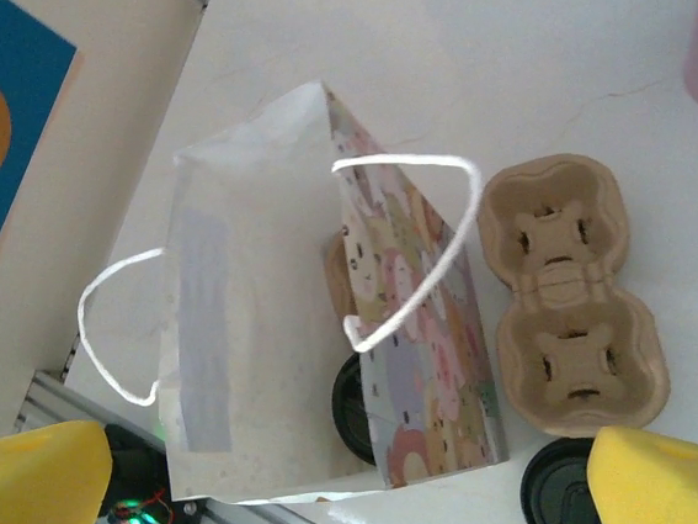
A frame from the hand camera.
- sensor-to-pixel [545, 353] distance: 38.6 cm.
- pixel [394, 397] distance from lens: 21.7 cm.
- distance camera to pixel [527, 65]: 51.4 cm.
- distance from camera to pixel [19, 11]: 66.4 cm.
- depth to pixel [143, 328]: 66.8 cm.
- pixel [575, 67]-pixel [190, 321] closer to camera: Pixel [190, 321].
